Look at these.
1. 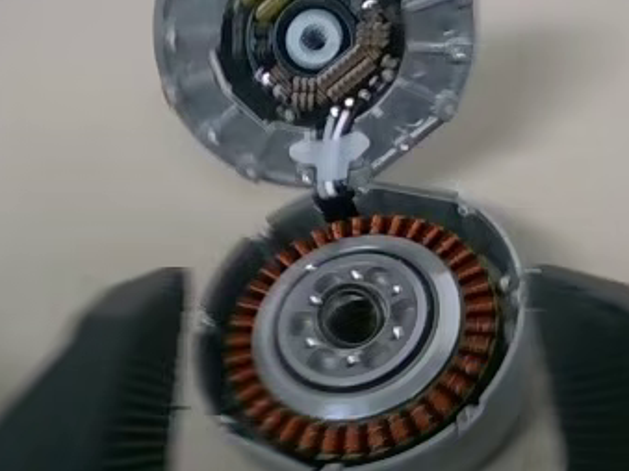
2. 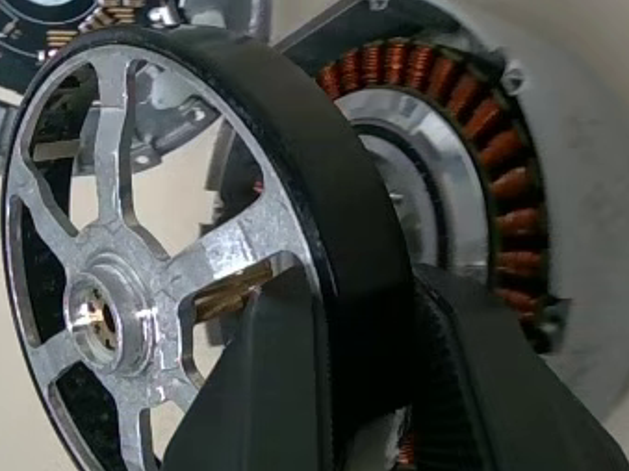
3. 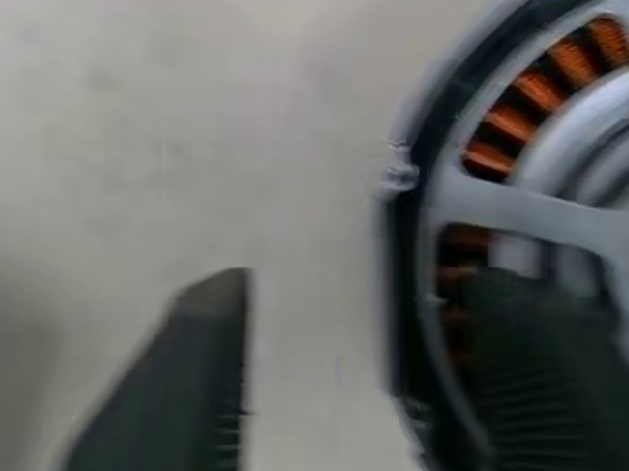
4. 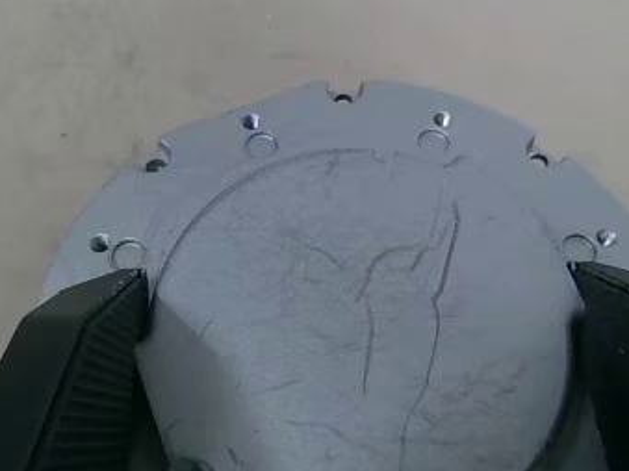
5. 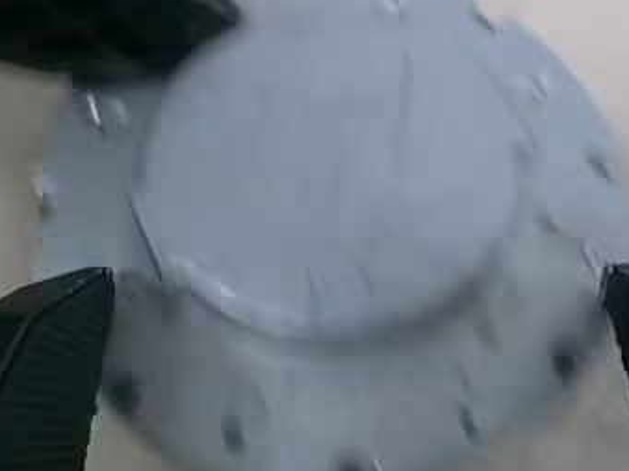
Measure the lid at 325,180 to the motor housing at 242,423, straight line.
around 0.035 metres

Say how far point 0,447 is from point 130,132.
around 0.066 metres

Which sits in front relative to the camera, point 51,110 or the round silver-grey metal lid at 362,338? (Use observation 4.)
the round silver-grey metal lid at 362,338

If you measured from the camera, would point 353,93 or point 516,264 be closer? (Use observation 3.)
point 516,264

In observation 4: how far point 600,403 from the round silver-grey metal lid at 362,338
around 0.030 metres

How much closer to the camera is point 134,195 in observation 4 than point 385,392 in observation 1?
0.074 metres

